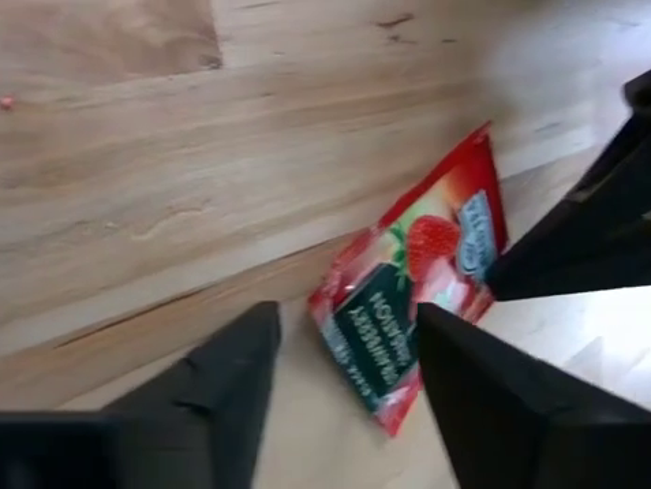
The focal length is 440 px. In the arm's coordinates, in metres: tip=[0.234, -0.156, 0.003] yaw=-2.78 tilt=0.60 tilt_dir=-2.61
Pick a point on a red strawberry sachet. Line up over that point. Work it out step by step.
Red strawberry sachet: at (415, 261)
Going straight down, the gripper lands at: (344, 320)
Gap right in the image ≈ 0.024 m
Gap up in the image ≈ 0.012 m
Image right, in the arm's axes = (cos(yaw), sin(yaw)) = (cos(-2.78), sin(-2.78)) = (-0.935, -0.354)
Image up, in the arm's axes = (-sin(yaw), cos(yaw)) = (0.354, -0.935)
Move = gap right × image right + gap up × image up = 0.024 × (-0.935, -0.354) + 0.012 × (0.354, -0.935) = (-0.018, -0.020) m
New position = tip + move = (0.234, -0.156) + (-0.018, -0.020) = (0.216, -0.176) m
Distance to move = √((-0.018)² + (-0.020)²) = 0.027 m
Lined up to begin with (within 0.02 m)? 0.027 ≥ 0.02, so no
